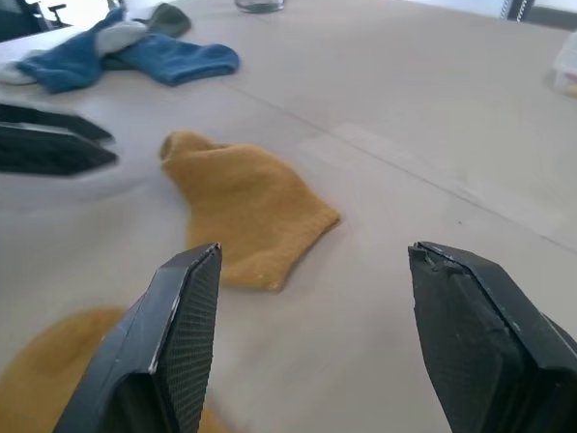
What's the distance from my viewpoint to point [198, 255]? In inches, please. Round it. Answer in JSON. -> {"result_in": 3}
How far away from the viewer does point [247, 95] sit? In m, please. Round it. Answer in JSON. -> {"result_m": 0.37}
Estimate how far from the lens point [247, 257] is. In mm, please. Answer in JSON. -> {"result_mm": 208}
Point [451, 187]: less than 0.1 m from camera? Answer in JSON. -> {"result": false}
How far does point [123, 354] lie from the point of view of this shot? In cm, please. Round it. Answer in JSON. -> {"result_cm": 6}
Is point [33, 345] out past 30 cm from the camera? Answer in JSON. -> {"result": false}
